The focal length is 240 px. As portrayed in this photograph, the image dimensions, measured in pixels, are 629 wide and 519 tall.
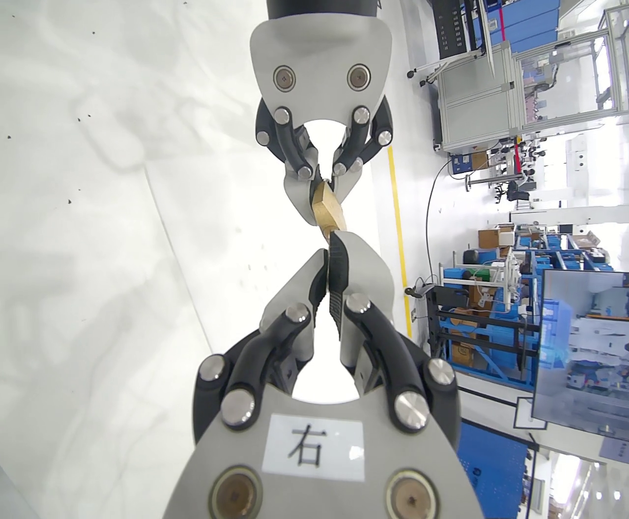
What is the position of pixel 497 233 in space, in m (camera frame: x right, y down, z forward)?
(3.642, -0.317, 4.634)

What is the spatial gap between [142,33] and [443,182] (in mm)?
3346

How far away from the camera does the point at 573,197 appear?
194.04 inches

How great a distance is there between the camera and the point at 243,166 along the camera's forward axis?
299mm

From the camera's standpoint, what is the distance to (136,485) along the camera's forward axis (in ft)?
0.710

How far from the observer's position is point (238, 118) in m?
0.291

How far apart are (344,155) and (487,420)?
3605 millimetres

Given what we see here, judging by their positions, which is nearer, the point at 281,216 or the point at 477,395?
the point at 281,216

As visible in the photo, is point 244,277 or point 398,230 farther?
point 398,230

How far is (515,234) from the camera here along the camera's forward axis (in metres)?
5.292

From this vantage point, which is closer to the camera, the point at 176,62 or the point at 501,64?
the point at 176,62

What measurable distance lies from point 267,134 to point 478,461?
3508 mm

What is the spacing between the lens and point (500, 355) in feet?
7.917

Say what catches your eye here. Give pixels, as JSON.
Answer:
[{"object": "brass lock", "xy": [326, 209]}]

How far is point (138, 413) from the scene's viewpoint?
22.3 centimetres

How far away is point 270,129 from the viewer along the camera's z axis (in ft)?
0.498

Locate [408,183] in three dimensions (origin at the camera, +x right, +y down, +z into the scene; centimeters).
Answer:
(89.2, -64.9, 229.0)

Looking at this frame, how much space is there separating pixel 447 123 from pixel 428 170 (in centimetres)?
62.5
